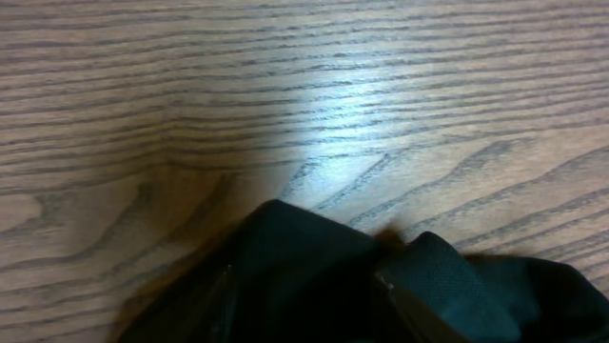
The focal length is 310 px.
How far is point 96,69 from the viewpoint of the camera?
11.1 centimetres

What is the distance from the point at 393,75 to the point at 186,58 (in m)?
0.080

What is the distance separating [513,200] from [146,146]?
0.152 m

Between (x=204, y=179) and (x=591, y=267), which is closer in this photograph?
(x=204, y=179)

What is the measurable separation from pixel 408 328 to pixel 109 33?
0.132 meters

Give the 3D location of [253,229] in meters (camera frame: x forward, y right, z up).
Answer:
(0.119, -0.020, -0.022)

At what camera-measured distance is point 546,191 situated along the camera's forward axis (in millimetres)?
134

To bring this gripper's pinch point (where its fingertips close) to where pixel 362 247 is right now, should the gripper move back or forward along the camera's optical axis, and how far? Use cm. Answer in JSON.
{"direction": "forward", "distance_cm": 2.7}

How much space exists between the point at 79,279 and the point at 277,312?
0.076m

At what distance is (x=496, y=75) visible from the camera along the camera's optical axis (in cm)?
12.8

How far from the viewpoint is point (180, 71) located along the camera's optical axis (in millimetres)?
114

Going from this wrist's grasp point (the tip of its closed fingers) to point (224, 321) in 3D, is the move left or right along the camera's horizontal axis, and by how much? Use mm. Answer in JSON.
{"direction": "left", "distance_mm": 21}

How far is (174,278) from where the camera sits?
0.119 metres

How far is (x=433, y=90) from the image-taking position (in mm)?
125

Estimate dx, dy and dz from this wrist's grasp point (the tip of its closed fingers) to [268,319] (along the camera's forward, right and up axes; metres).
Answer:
(0.025, -0.013, -0.024)

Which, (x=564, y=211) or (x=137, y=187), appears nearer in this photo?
(x=137, y=187)

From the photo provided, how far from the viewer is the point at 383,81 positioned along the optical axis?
0.123m

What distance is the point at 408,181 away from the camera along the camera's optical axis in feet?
0.417

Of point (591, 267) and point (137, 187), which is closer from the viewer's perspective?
point (137, 187)

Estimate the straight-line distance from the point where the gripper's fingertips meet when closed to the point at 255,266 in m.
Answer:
0.030

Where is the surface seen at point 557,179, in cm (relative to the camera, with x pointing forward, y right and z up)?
(13.4, 11.1, -0.3)

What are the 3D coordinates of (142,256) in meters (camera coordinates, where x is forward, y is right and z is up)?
(0.118, -0.062, -0.032)

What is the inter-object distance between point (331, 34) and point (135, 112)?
0.261 ft

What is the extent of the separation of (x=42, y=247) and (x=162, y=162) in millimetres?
54

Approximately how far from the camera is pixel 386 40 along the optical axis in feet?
0.400
